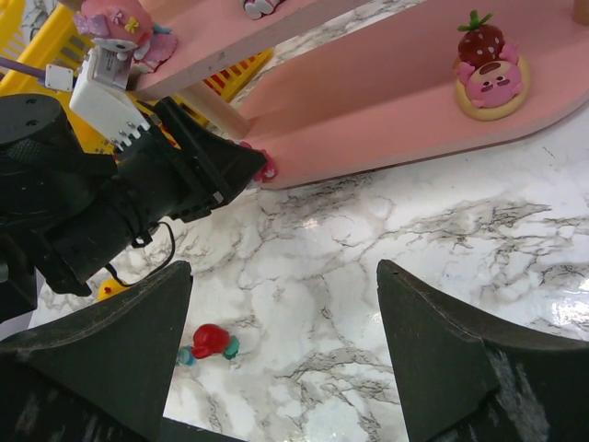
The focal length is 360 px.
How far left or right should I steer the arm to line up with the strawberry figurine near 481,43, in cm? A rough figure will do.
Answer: 14 centimetres to the right to line up with the strawberry figurine near 481,43.
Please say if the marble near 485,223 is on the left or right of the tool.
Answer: Right.
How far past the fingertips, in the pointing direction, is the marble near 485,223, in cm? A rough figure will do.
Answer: Approx. 11 centimetres.
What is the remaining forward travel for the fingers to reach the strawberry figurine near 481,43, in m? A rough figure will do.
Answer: Around 0.19 metres forward.
